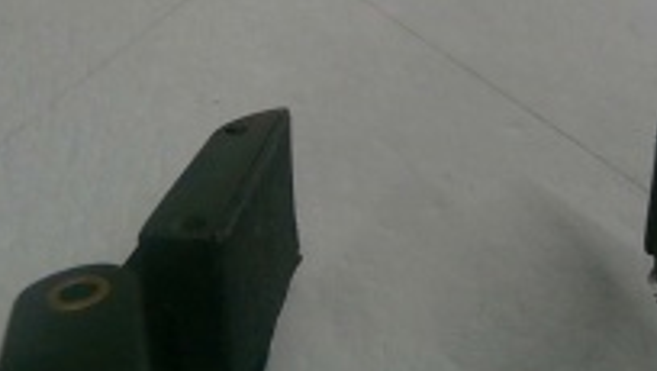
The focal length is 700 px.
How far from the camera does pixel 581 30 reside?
13.8 cm

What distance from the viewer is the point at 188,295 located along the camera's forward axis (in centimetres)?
7.1

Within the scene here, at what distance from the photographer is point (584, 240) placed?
0.389 ft

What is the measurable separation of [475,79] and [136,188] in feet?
0.22

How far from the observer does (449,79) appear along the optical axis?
135 mm

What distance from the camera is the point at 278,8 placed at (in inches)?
5.75

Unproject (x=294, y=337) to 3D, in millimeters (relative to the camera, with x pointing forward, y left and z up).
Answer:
(116, 5, -24)

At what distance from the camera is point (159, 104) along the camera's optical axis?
13.7 cm

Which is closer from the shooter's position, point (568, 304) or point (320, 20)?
point (568, 304)

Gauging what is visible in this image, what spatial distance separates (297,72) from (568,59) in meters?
0.05

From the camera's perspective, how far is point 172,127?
13.5 cm

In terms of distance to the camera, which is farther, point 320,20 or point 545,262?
point 320,20

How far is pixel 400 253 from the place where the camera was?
120 millimetres

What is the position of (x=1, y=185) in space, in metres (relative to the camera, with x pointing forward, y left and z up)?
(0.132, 0.058, 0.000)

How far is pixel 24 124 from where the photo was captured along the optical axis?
138 millimetres

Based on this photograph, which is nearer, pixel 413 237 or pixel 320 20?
pixel 413 237

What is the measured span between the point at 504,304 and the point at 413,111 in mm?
40

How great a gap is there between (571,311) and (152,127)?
0.08 metres

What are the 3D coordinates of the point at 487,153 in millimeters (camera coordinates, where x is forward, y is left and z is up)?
(127, -30, 6)

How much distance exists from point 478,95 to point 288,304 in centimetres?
5.3

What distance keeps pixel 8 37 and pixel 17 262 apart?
0.05 meters
